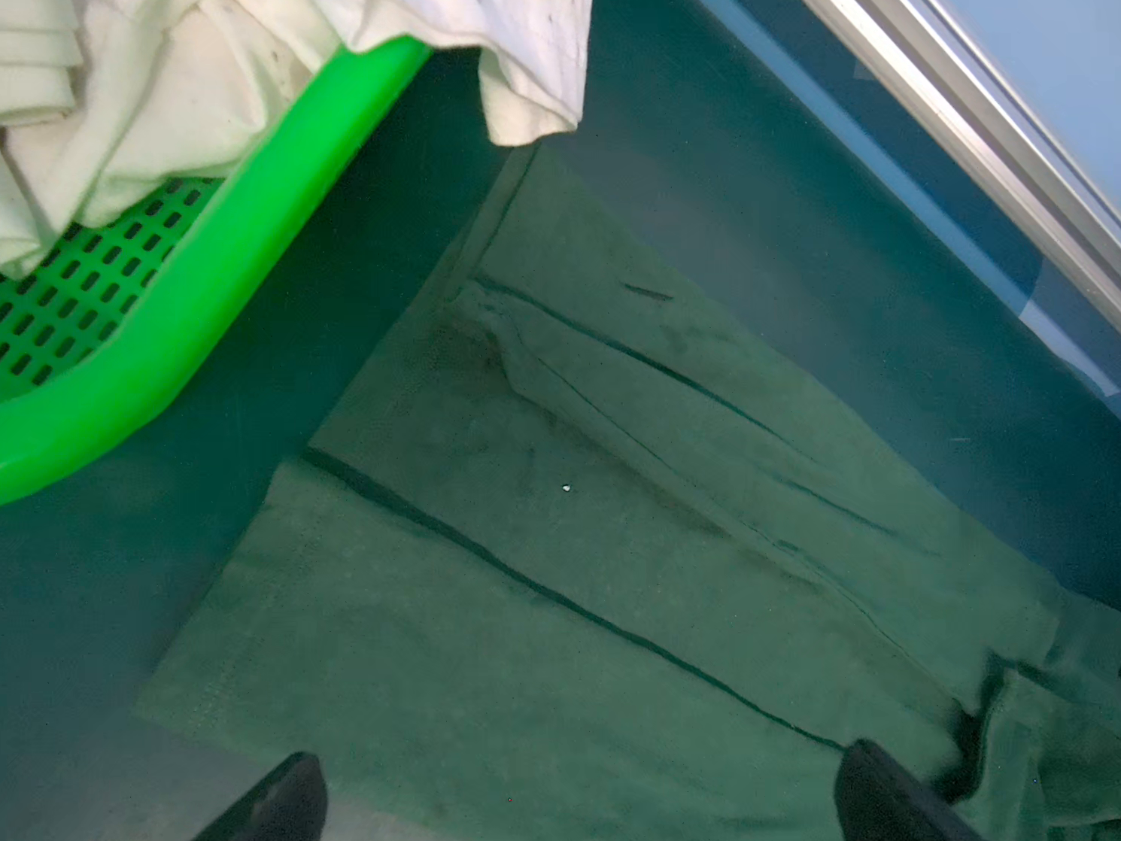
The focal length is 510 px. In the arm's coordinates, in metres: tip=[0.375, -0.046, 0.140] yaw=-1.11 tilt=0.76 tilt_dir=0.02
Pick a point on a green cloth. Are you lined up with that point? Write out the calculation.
Green cloth: at (592, 578)
Spot straight below the gripper: (453, 647)
Offset right in the picture ≈ 0.062 m
Offset up in the picture ≈ 0.026 m
Picture right, in the arm's axes = (cos(yaw), sin(yaw)) = (cos(-1.11), sin(-1.11)) = (0.445, -0.896)
Picture up, in the arm's axes = (-sin(yaw), cos(yaw)) = (0.896, 0.445)
Move = offset right · picture right + offset up · picture up = 0.062 · (0.445, -0.896) + 0.026 · (0.896, 0.445) = (0.051, -0.044) m
Target = tip + move = (0.375, -0.046) + (0.051, -0.044) = (0.426, -0.090) m
Distance to move = √(0.051² + (-0.044)²) = 0.067 m
Lined up (within 0.02 m)? 0.067 ≥ 0.02, so no
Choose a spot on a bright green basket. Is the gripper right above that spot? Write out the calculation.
Bright green basket: at (20, 374)
Spot straight below the gripper: (453, 647)
Offset right in the picture ≈ -0.146 m
Offset up in the picture ≈ 0.090 m
Picture right, in the arm's axes = (cos(yaw), sin(yaw)) = (cos(-1.11), sin(-1.11)) = (0.445, -0.896)
Picture up, in the arm's axes = (-sin(yaw), cos(yaw)) = (0.896, 0.445)
Move = offset right · picture right + offset up · picture up = -0.146 · (0.445, -0.896) + 0.090 · (0.896, 0.445) = (0.016, 0.171) m
Target = tip + move = (0.375, -0.046) + (0.016, 0.171) = (0.391, 0.125) m
Distance to move = √(0.016² + 0.171²) = 0.172 m
Lined up (within 0.02 m)? 0.172 ≥ 0.02, so no
